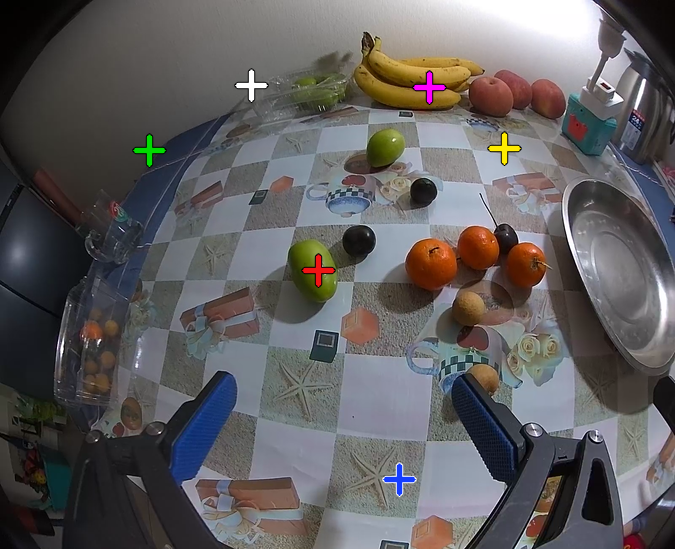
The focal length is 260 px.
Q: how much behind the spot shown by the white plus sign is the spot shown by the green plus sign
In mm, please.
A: 128
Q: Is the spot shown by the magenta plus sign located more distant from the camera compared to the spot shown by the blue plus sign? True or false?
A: True.
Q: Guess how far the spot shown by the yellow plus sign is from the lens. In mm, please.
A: 249
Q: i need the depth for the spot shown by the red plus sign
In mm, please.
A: 197
